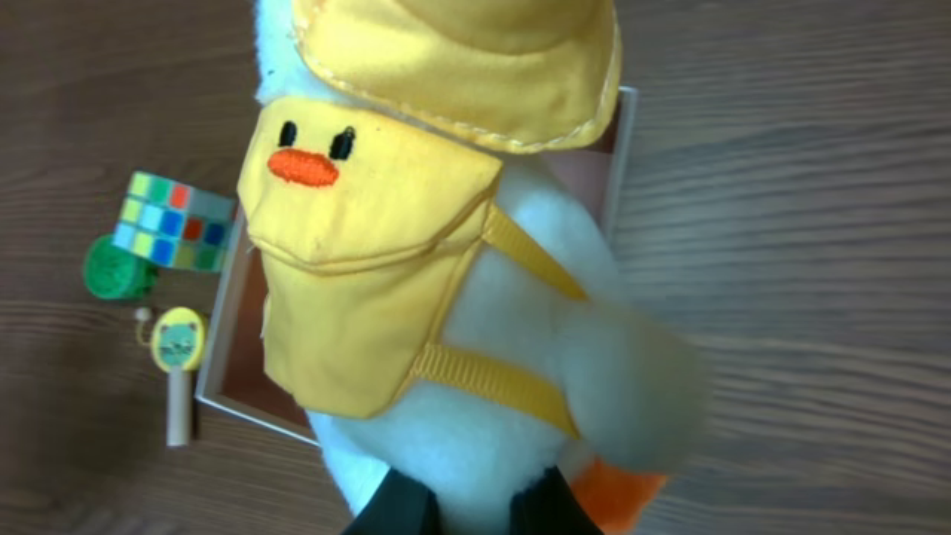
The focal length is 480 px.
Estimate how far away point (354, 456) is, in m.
0.079
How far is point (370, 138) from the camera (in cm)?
7.5
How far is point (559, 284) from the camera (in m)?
0.081
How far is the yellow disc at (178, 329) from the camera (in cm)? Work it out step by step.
Actual span ≈ 4.3 cm
Edges: (178, 308), (178, 364)
Span in the image = 364 - 308 = 56 px
Depth = focal length × actual span / span in the image = 480 × 4.3 / 56 = 36.9 cm
